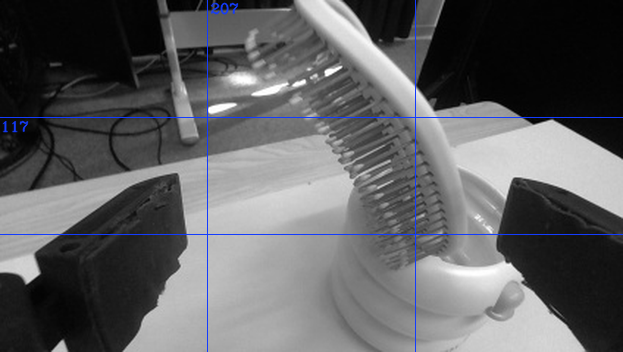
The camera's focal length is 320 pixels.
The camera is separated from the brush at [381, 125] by 3.3 in.
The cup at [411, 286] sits 6.0 in from the camera.
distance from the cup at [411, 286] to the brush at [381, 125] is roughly 3.9 in
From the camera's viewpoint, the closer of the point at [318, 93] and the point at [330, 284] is the point at [318, 93].
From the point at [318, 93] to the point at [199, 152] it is 51.6 in.
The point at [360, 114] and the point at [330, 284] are 7.3 in apart.
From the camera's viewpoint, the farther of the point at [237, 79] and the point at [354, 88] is the point at [237, 79].
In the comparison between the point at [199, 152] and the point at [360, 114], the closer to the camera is the point at [360, 114].
